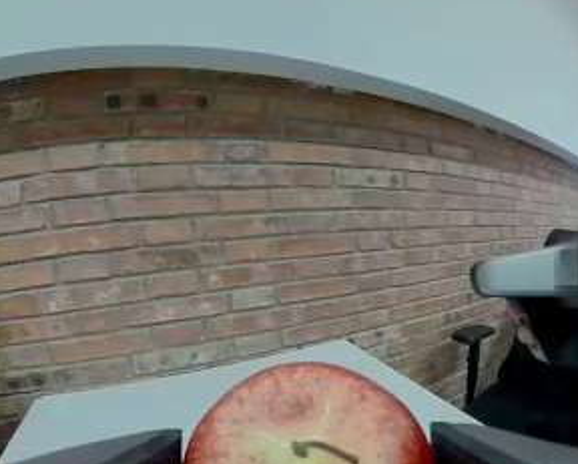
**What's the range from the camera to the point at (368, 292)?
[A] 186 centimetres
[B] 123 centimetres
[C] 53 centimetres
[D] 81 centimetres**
[D] 81 centimetres

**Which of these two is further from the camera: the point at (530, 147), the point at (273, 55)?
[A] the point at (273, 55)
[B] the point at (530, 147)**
[B] the point at (530, 147)

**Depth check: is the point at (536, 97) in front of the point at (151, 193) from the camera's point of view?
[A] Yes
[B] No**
[B] No

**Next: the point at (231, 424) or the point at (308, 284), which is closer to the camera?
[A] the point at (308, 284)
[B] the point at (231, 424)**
[B] the point at (231, 424)

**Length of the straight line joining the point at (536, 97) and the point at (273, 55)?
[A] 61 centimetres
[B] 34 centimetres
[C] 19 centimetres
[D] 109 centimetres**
[D] 109 centimetres

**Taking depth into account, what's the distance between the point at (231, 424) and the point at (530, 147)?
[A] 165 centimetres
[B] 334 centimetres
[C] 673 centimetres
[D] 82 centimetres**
[A] 165 centimetres

